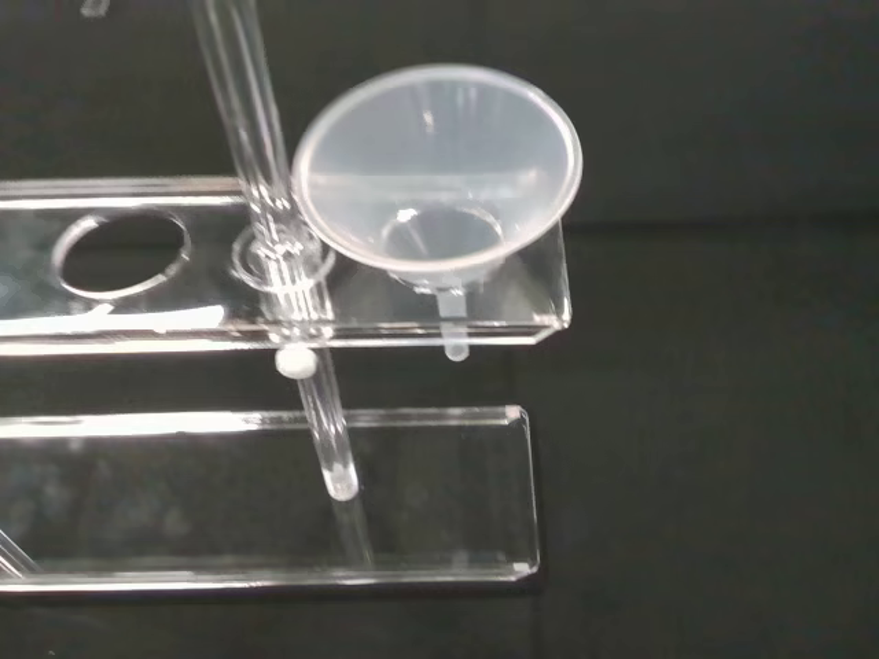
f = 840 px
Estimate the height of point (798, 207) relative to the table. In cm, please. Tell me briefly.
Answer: Relative to the table, the height of point (798, 207) is 0.0cm.
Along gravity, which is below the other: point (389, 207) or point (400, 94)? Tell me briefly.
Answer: The one that's lower is point (389, 207).
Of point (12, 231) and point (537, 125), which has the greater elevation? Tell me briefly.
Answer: The one that's higher is point (537, 125).
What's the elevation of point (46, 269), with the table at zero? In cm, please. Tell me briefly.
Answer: Measured up from the table, point (46, 269) is at 18.1cm.
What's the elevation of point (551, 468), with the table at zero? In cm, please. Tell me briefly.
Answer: Point (551, 468) is 0.0cm above the table.
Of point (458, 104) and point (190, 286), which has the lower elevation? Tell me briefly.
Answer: The one that's lower is point (190, 286).
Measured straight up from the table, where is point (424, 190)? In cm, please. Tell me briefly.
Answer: Measured up from the table, point (424, 190) is at 19.1cm.
